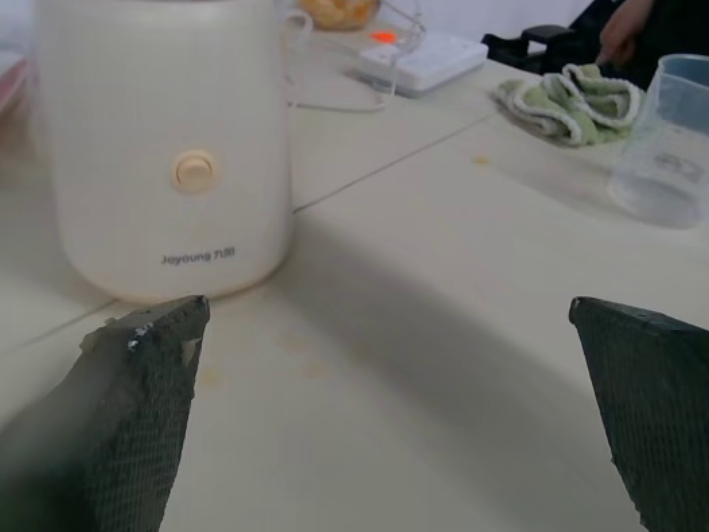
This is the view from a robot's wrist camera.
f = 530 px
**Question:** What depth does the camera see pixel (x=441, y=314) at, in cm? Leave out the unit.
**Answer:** 32.0

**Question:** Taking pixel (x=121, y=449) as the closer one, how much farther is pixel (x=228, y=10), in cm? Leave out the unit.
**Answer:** 16.6

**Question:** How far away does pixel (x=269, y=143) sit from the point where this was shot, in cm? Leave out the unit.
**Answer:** 27.2

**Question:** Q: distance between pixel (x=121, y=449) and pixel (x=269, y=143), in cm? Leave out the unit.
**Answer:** 22.8

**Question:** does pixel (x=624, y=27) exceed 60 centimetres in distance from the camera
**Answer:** Yes

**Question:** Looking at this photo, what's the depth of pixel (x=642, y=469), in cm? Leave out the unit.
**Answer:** 7.9

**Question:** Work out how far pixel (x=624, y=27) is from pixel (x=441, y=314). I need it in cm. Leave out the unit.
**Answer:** 86.4

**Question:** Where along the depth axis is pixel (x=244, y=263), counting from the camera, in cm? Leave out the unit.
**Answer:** 29.0

